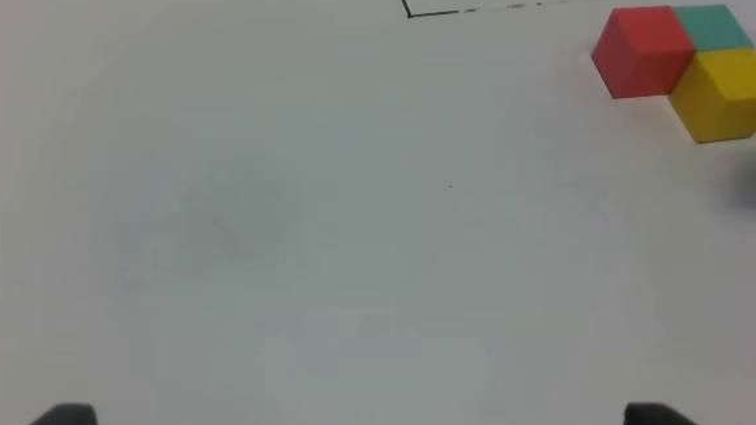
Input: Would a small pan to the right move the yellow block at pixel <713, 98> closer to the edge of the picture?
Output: no
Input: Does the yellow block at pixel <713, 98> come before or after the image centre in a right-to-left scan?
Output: before
